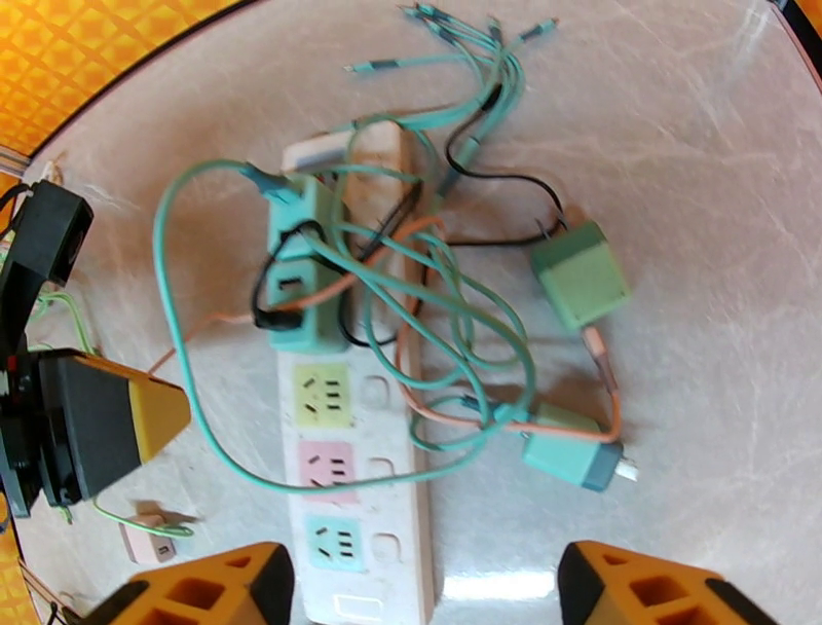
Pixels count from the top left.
[request] Suppose the green cube at (581, 271) and the long white power strip swapped spots. In the image, which side of the long white power strip would the green cube at (581, 271) then be on: left or right?
[a] right
[b] left
[reply] b
[request] Nudge the green cube at (581, 271) a little leftward in the picture: are the long white power strip and the green cube at (581, 271) then further apart or closer together?
[a] further apart
[b] closer together
[reply] b
